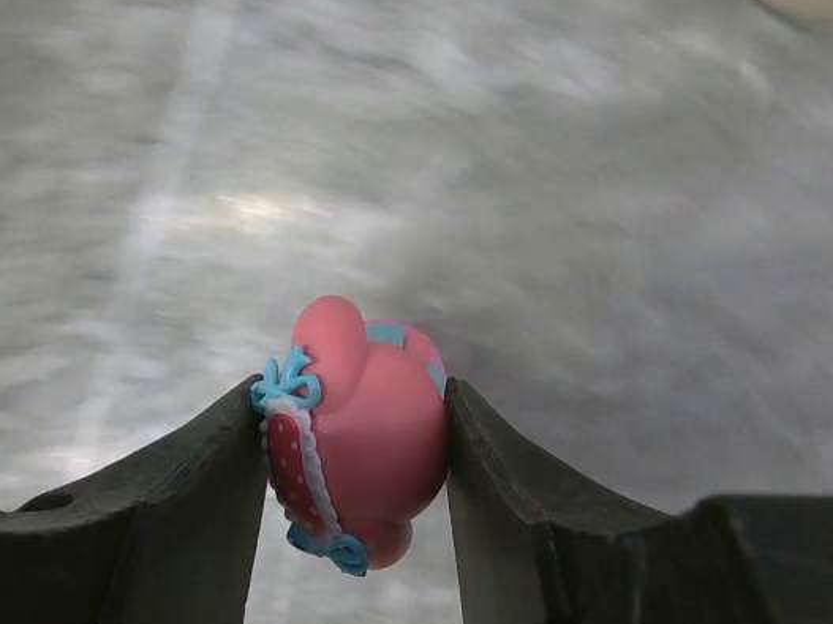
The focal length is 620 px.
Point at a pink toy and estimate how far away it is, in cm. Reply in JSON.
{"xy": [354, 425], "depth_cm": 12.2}
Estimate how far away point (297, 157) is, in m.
0.187
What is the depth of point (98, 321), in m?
0.198
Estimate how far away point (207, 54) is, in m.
0.187
